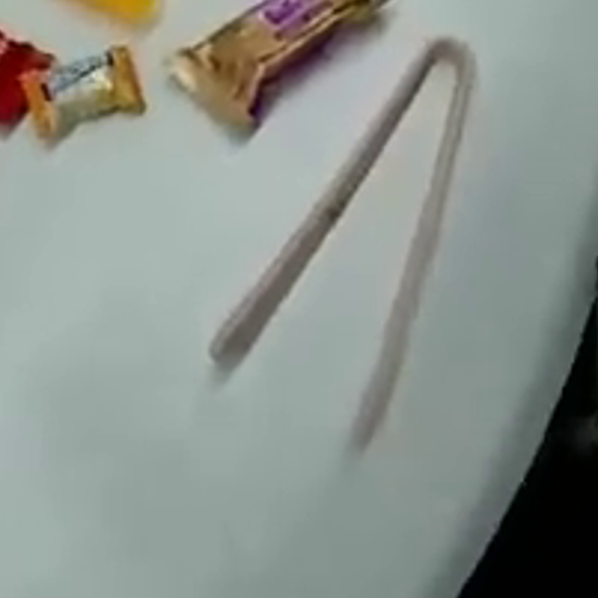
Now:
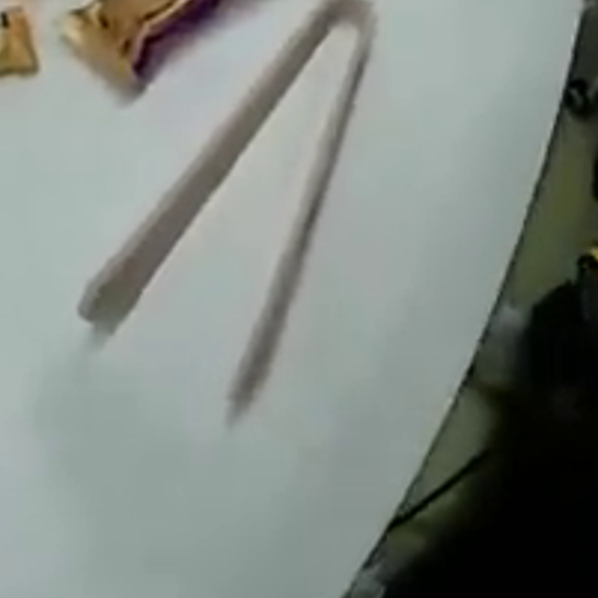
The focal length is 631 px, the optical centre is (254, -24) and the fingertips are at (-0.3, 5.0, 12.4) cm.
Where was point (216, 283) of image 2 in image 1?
[334, 322]
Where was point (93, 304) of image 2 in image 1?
[225, 345]
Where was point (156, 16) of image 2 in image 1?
[270, 59]
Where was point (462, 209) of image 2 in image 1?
[559, 246]
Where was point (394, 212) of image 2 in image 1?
[499, 250]
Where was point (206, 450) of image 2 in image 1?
[329, 481]
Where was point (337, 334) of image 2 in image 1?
[450, 367]
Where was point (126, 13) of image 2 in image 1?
[239, 55]
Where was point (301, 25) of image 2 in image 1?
[407, 70]
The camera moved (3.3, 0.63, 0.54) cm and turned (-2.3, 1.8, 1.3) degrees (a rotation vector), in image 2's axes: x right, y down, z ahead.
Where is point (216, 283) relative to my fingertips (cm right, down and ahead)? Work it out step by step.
Same point in image 1: (334, 322)
Lens distortion: too large to triangulate
Estimated depth ≈ 16.7 cm
Right of the camera ≈ -1.1 cm
Down from the camera ≈ 8.9 cm
From the fingertips = (right, down, depth) - fingertips = (-1.1, 8.9, 16.7) - (-0.3, 5.0, 12.4) = (-0.8, 3.9, 4.3) cm
Between the fingers? no
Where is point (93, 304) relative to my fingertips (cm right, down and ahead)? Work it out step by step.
Same point in image 1: (225, 345)
Lens distortion: too large to triangulate
Estimated depth ≈ 15.1 cm
Right of the camera ≈ -4.4 cm
Down from the camera ≈ 8.9 cm
From the fingertips = (right, down, depth) - fingertips = (-4.4, 8.9, 15.1) - (-0.3, 5.0, 12.4) = (-4.1, 3.9, 2.7) cm
Between the fingers? no
